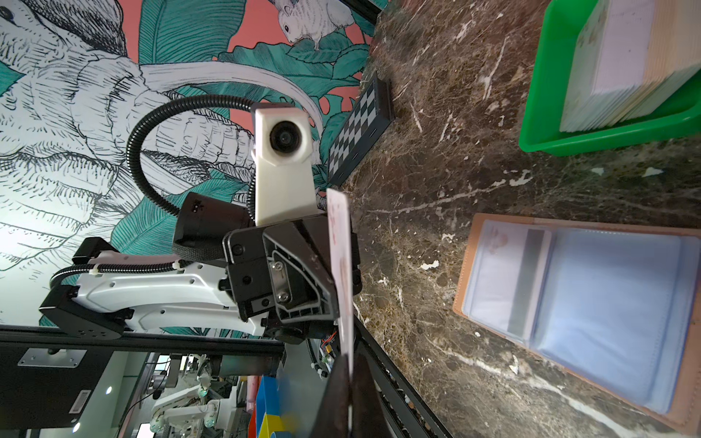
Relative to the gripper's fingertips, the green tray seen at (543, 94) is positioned 169 mm to the right, 88 mm up and 170 mm forward.
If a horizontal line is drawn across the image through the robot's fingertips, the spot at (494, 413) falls below it.
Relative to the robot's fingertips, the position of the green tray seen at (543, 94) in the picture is higher.
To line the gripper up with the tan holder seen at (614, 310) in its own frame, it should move 176 mm to the right and 29 mm down.
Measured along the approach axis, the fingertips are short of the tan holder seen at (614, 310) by 57 mm.
